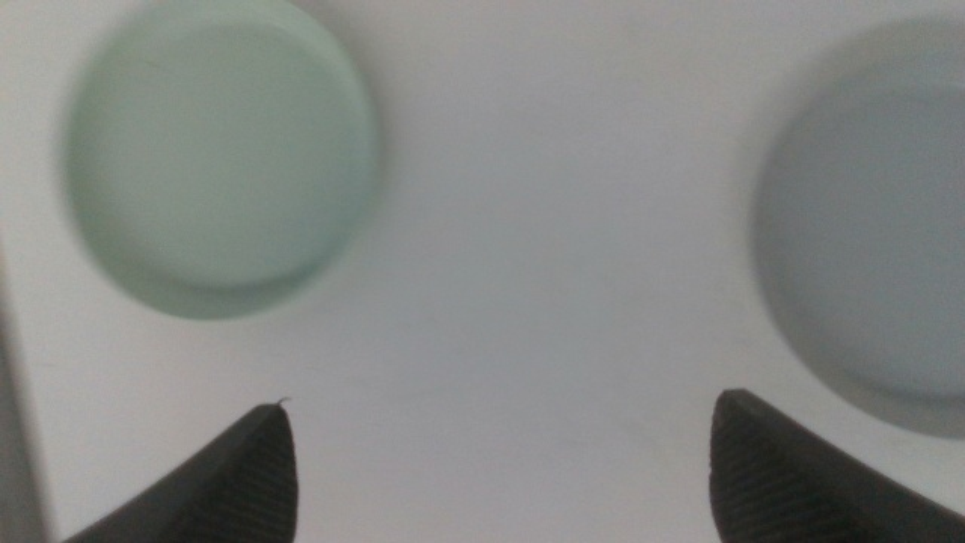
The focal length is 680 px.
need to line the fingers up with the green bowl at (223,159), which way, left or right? left
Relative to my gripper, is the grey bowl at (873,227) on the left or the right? right
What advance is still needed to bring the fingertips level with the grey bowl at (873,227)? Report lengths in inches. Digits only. 9.2
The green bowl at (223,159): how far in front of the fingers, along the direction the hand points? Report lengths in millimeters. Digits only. 293
